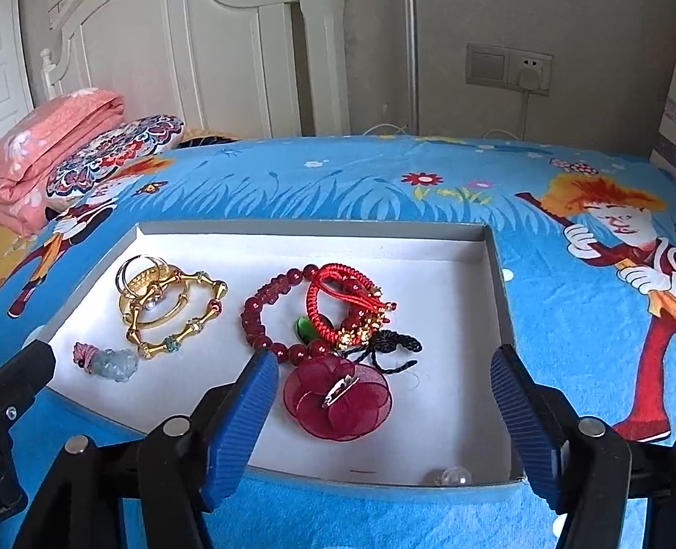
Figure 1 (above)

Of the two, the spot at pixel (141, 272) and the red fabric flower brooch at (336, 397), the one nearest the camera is the red fabric flower brooch at (336, 397).
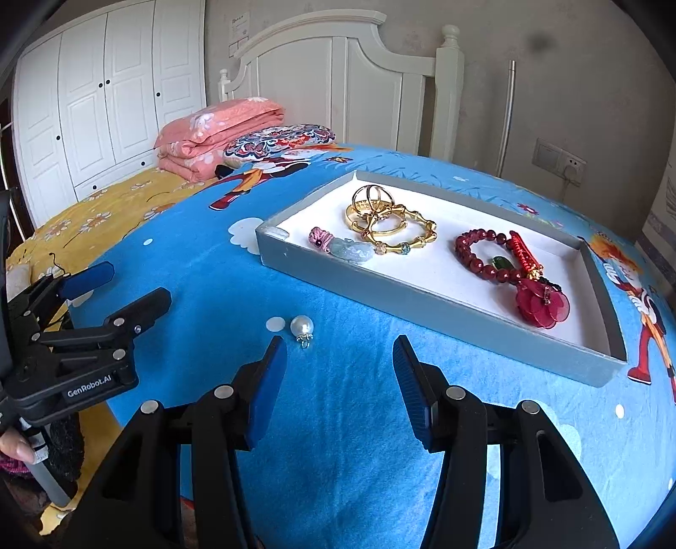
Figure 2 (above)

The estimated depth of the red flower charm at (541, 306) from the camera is 14.0 centimeters.
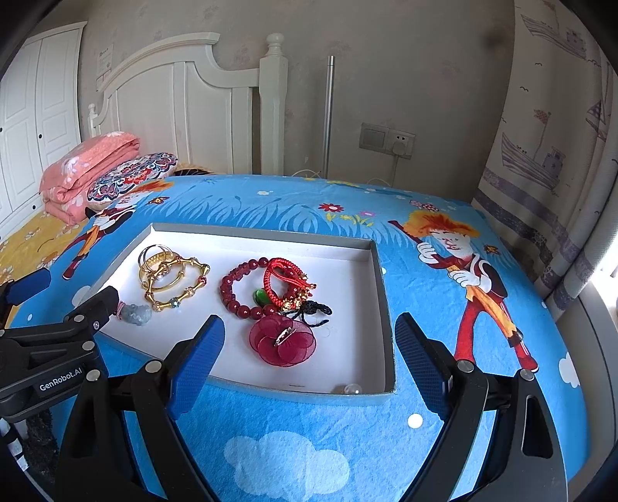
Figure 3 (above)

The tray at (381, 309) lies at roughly 19.6 centimeters from the camera.
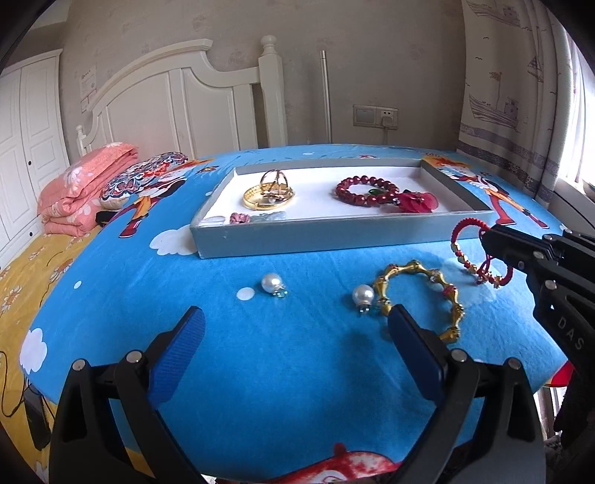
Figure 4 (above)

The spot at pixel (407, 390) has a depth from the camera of 9.1 centimeters.
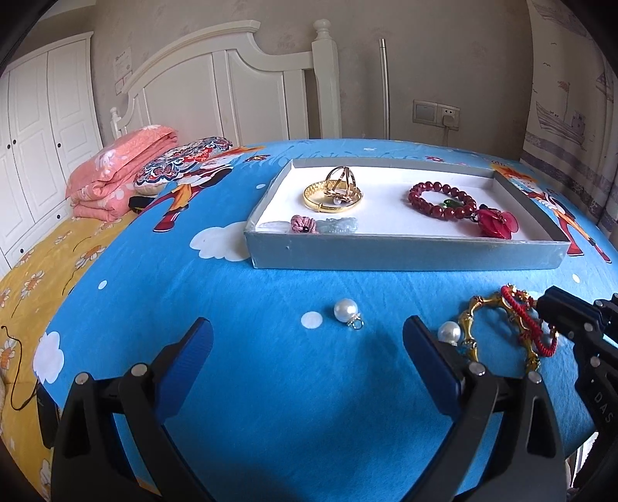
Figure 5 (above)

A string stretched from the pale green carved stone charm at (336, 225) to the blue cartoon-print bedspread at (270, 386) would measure 12.6 centimeters.
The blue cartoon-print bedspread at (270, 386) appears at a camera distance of 10.6 centimeters.
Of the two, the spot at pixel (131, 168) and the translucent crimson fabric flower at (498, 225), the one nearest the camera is the translucent crimson fabric flower at (498, 225).
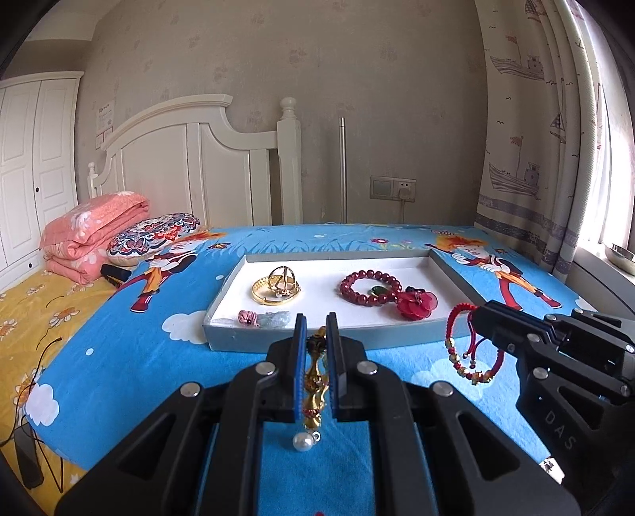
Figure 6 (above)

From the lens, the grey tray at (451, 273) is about 29.4 centimeters away.
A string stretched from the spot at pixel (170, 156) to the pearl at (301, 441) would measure 121.0 centimeters.
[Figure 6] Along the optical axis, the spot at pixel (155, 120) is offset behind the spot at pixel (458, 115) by 16.1 centimeters.
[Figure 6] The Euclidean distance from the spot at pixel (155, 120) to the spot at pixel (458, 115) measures 133.7 centimeters.
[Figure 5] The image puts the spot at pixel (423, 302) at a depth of 13.7 centimeters.
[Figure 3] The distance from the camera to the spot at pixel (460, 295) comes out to 23.8 centimeters.
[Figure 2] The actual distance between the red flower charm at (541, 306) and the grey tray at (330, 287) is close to 15.1 centimeters.
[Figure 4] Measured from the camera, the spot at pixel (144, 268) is 18.7 centimeters away.
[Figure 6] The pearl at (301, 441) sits 12.4 centimeters from the camera.
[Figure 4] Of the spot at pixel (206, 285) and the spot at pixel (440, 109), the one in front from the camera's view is the spot at pixel (206, 285).
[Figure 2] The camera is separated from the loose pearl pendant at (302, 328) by 14.8 centimeters.
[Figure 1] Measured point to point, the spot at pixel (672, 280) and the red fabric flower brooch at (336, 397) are 26.8 centimeters apart.
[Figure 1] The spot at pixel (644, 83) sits 47.1 centimeters from the camera.
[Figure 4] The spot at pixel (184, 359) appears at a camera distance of 8.4 centimeters.
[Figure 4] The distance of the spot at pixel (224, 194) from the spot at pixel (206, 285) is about 13.4 centimeters.
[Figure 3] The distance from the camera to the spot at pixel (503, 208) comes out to 39.1 centimeters.
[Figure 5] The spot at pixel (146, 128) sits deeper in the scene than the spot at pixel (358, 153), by 42.7 centimeters.
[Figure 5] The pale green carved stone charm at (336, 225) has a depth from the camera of 18.6 centimeters.
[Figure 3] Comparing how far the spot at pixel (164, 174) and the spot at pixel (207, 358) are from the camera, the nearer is the spot at pixel (207, 358).
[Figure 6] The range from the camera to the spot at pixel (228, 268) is 38.6 centimeters.
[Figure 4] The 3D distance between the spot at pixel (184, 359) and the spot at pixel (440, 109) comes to 101.5 centimeters.
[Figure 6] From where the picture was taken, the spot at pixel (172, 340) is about 22.2 centimeters away.
